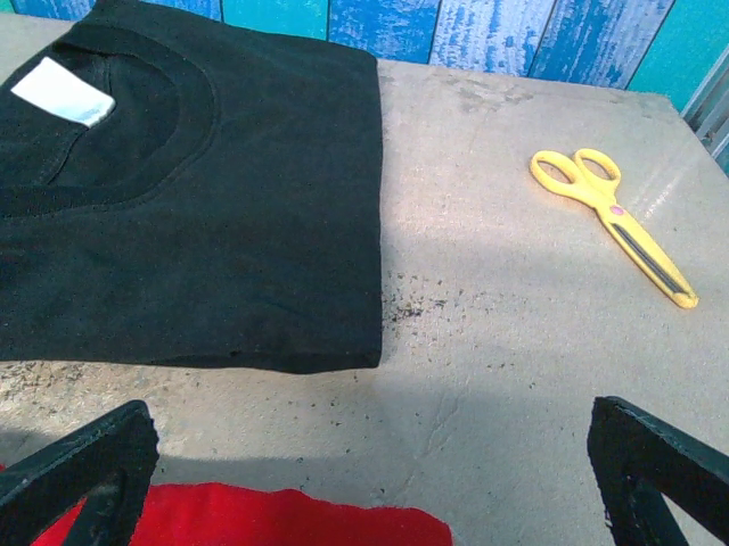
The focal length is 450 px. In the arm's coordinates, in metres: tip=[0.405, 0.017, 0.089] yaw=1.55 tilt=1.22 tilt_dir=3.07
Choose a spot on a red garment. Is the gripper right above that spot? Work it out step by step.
Red garment: at (228, 519)
Going straight down, the gripper lands at: (352, 496)
Offset right in the picture ≈ -0.037 m
Offset up in the picture ≈ -0.007 m
Picture right, in the arm's axes = (cos(yaw), sin(yaw)) = (cos(1.55), sin(1.55)) = (0.021, 1.000)
Picture up, in the arm's axes = (-sin(yaw), cos(yaw)) = (-1.000, 0.021)
Move = offset right × picture right + offset up × picture up = -0.037 × (0.021, 1.000) + (-0.007) × (-1.000, 0.021) = (0.006, -0.037) m
Target = tip + move = (0.405, 0.017) + (0.006, -0.037) = (0.411, -0.020) m
Length of the move = √(0.006² + (-0.037)²) = 0.037 m
Lined up (within 0.02 m)? 0.037 ≥ 0.02, so no
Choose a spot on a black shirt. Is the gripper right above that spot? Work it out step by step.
Black shirt: at (194, 193)
Going straight down, the gripper lands at: (352, 496)
Offset right in the picture ≈ -0.085 m
Offset up in the picture ≈ 0.142 m
Picture right, in the arm's axes = (cos(yaw), sin(yaw)) = (cos(1.55), sin(1.55)) = (0.021, 1.000)
Picture up, in the arm's axes = (-sin(yaw), cos(yaw)) = (-1.000, 0.021)
Move = offset right × picture right + offset up × picture up = -0.085 × (0.021, 1.000) + 0.142 × (-1.000, 0.021) = (-0.144, -0.082) m
Target = tip + move = (0.405, 0.017) + (-0.144, -0.082) = (0.261, -0.065) m
Length of the move = √((-0.144)² + (-0.082)²) = 0.166 m
Lined up (within 0.02 m)? 0.166 ≥ 0.02, so no
